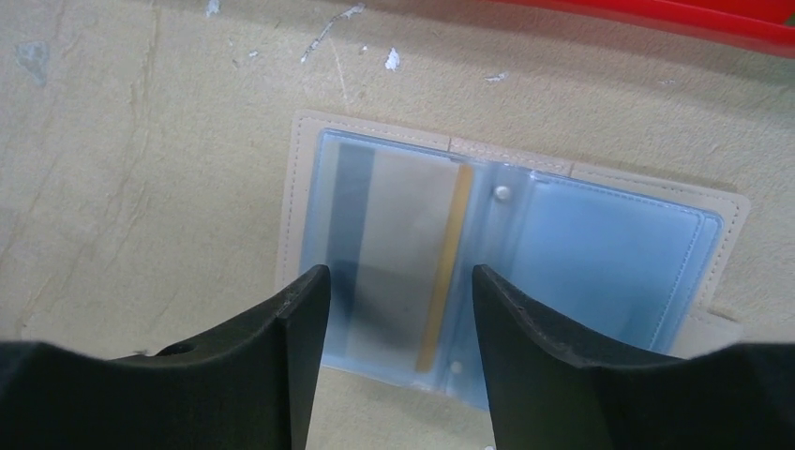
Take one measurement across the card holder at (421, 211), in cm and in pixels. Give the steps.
Physical size ~ 14.7 cm
Opposite edges: (303, 229), (678, 328)
Apparent size = sqrt((678 - 303)**2 + (328 - 229)**2) = 388 px
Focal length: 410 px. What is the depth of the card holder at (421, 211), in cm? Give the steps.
Depth = focal length * physical size / apparent size = 410 * 14.7 / 388 = 15.5 cm
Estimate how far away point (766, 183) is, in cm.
13.3
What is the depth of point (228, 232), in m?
0.171
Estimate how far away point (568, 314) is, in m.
0.154
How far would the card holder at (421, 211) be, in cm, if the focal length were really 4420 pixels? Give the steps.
Depth = focal length * physical size / apparent size = 4420 * 14.7 / 388 = 167.5 cm
